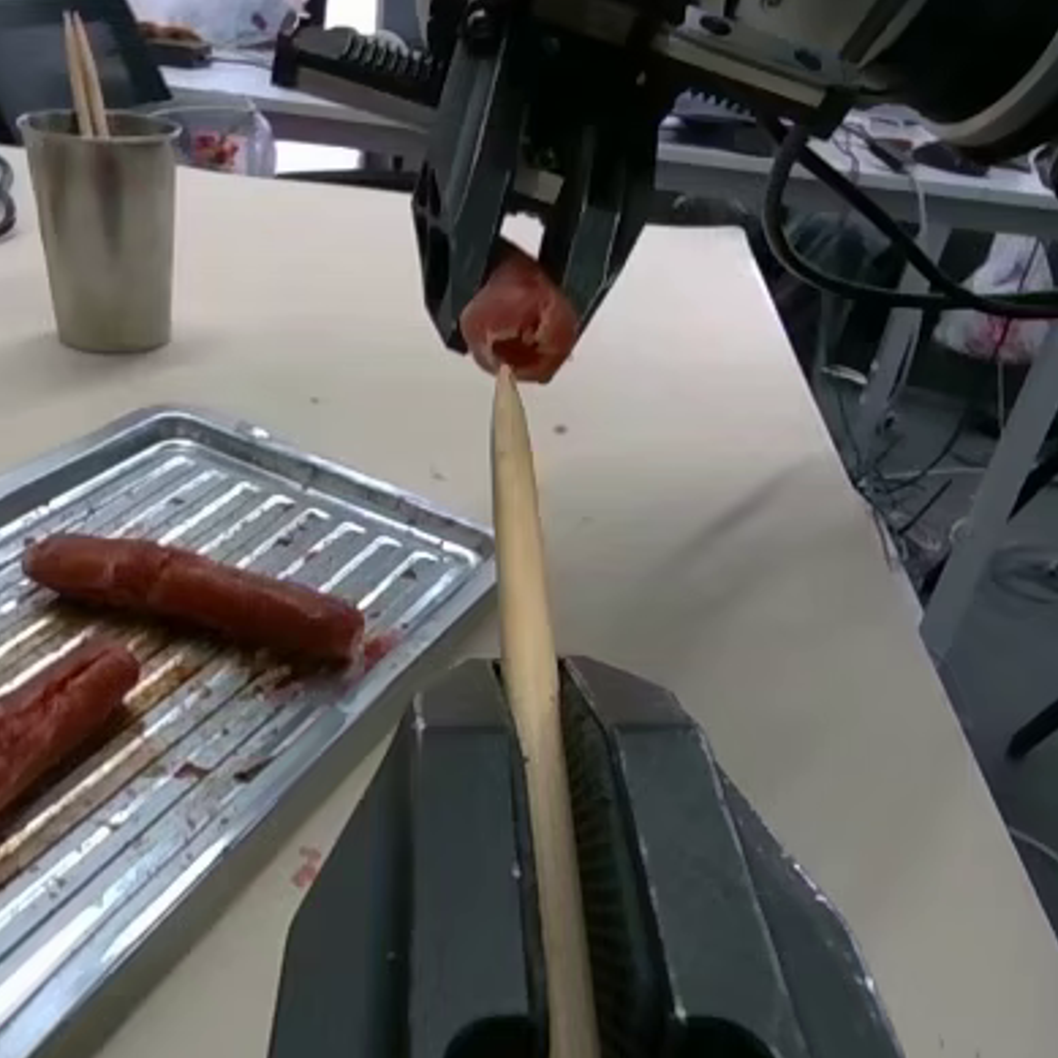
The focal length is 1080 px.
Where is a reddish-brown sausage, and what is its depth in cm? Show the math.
Position in the image: (520, 325)
Endpoints: (476, 294), (573, 349)
Size in pixels = sqrt((573 - 476)^2 + (349 - 294)^2) = 112 px
Physical size: about 1.8 cm
Distance from the camera = focal length * physical size / size in pixels = 1080 * 1.8 / 112 = 17.4 cm
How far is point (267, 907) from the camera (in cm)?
22.1
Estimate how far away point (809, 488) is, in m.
0.42
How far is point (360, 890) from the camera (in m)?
0.07
